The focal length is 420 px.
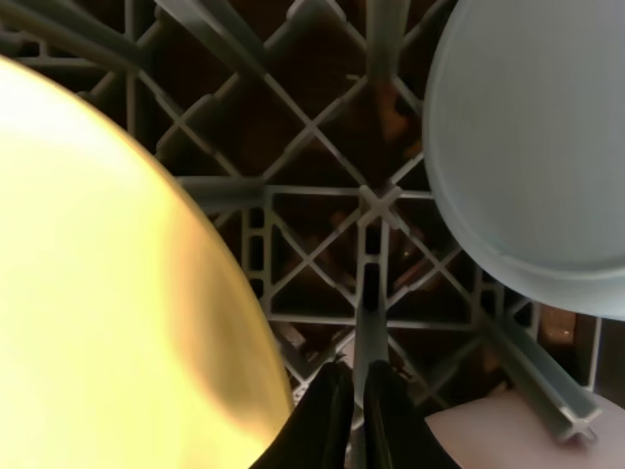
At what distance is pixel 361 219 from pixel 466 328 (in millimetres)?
66

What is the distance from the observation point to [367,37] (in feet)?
0.55

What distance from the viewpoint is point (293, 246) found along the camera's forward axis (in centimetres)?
18.3

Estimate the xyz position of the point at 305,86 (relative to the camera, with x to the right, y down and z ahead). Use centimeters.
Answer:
(-0.3, -6.3, 18.1)

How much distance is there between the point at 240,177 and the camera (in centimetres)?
18.5

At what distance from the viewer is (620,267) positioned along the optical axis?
3.27 inches

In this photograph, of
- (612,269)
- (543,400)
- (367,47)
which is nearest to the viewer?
(612,269)

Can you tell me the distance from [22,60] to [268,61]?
0.349 feet

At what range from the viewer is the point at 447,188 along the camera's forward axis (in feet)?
0.41

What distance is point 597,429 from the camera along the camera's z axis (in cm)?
10.4

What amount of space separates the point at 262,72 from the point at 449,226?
0.10 metres

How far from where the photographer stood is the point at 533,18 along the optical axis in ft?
0.32

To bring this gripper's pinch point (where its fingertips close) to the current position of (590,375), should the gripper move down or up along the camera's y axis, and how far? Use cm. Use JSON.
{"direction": "down", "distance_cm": 2.9}

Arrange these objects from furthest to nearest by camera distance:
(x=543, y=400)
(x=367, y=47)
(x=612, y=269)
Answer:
(x=367, y=47)
(x=543, y=400)
(x=612, y=269)

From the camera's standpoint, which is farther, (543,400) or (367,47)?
(367,47)

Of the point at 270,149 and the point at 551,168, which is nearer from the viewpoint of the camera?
the point at 551,168

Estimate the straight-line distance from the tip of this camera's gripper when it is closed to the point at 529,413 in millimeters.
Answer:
65

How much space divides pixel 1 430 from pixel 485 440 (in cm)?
14.5

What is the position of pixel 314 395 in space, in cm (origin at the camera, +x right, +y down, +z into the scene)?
(0.0, 2.9, 7.7)

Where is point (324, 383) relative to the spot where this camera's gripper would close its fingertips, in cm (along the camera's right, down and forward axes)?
(-0.5, -0.5, -1.4)

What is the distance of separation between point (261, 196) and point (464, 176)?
93mm

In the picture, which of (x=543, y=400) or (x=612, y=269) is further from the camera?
(x=543, y=400)

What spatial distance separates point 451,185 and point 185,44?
0.425 feet

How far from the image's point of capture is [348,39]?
0.18 m

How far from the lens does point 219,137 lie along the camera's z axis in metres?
0.19

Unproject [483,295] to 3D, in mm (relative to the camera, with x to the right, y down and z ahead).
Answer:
(74, 26, 177)

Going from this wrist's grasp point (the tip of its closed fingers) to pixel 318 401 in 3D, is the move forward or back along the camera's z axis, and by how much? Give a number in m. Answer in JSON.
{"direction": "back", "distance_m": 0.020}
